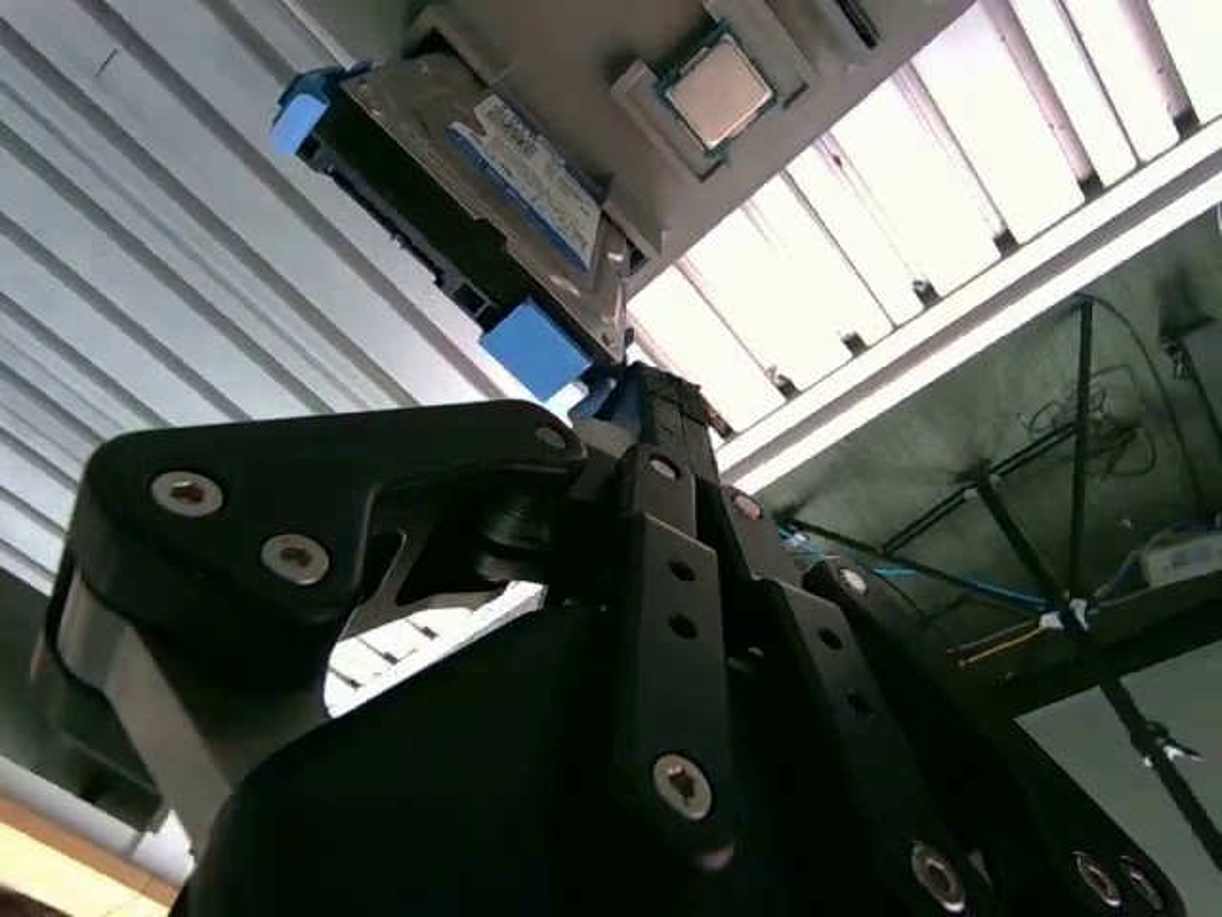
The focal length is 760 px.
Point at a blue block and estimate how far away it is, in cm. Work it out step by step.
Position in the image: (527, 342)
Edge pixels: (504, 320), (565, 383)
Size in pixels = √((565 − 504)² + (383 − 320)²) = 88 px
Physical size ≈ 2.5 cm
Depth = focal length × physical size ÷ size in pixels = 760 × 2.5 ÷ 88 = 21.6 cm
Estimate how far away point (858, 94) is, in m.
0.310
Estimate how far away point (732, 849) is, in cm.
6.1
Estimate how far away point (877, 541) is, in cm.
148.0
